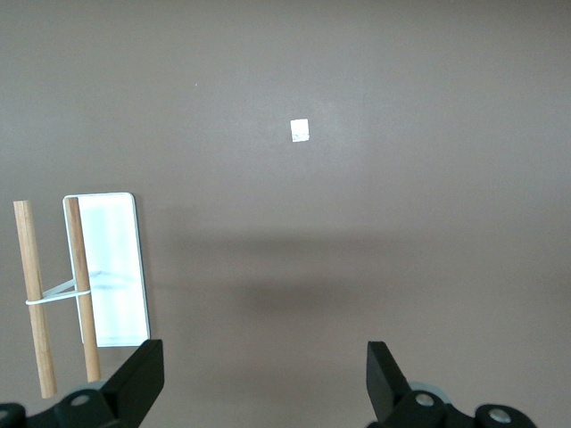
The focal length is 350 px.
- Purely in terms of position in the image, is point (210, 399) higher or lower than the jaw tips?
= lower
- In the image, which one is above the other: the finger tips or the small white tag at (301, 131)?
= the small white tag at (301, 131)
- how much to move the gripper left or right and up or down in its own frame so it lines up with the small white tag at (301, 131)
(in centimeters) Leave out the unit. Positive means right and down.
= 2.8, -15.7
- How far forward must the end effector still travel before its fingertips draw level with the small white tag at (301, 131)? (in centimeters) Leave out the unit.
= 35.0
